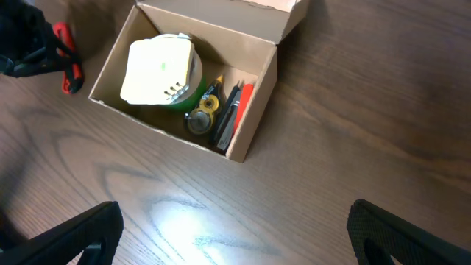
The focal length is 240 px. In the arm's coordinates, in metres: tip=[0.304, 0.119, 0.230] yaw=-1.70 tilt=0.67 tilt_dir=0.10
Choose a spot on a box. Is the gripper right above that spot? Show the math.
Box: pixel (236, 29)
Spot straight below the gripper: (264, 194)
Error right in the picture ≈ -0.022 m
Error up in the picture ≈ 0.183 m
Picture right, in the arm's axes = (cos(yaw), sin(yaw)) = (cos(-1.70), sin(-1.70)) = (-0.129, -0.992)
Picture up, in the arm's axes = (-sin(yaw), cos(yaw)) = (0.992, -0.129)
Move = error right * picture right + error up * picture up = -0.022 * (-0.129, -0.992) + 0.183 * (0.992, -0.129) = (0.184, -0.002) m
New position = tip + move = (0.304, 0.119) + (0.184, -0.002) = (0.488, 0.117) m
Length of the move = sqrt(0.184^2 + (-0.002)^2) = 0.184 m
Lined up (within 0.02 m)? 0.184 >= 0.02, so no
